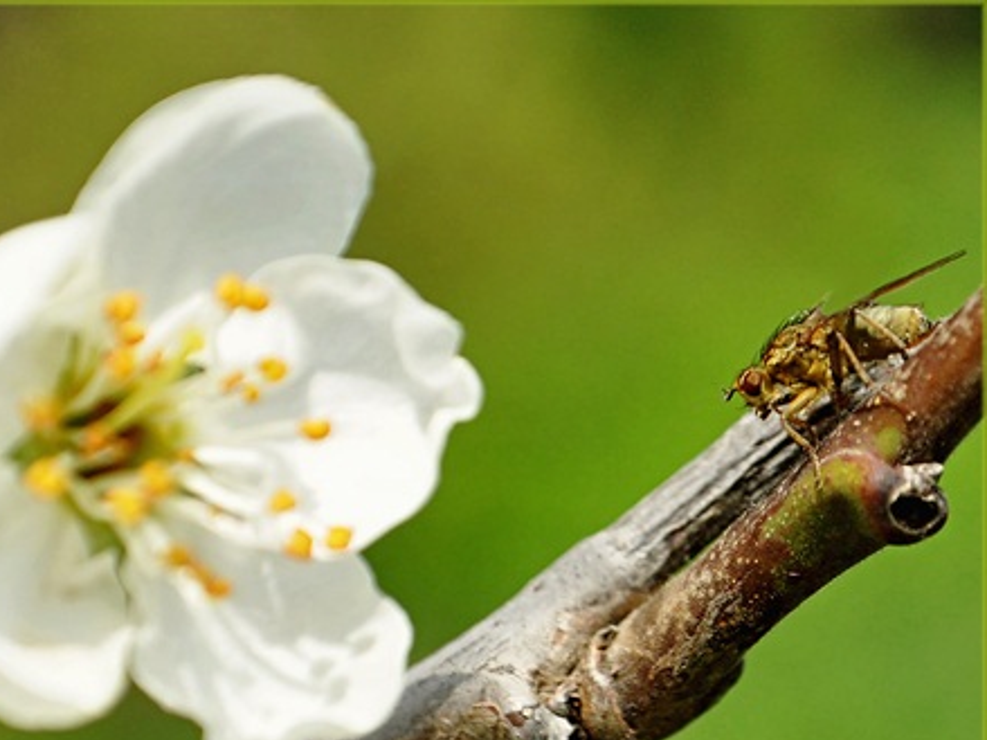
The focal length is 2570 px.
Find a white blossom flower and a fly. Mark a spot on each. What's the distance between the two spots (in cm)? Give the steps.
White blossom flower: pixel (176, 435), depth ≈ 9.1 cm
Fly: pixel (830, 354), depth ≈ 9.2 cm
Gap across the image ≈ 2.4 cm
Depth gap = 9.2 - 9.1 = 0.1 cm
Total distance = √(gap across the image² + depth gap²) = √(2.4² + 0.1²) = 2.4 cm
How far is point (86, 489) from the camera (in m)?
0.09
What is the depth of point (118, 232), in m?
0.09
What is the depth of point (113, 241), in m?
0.09
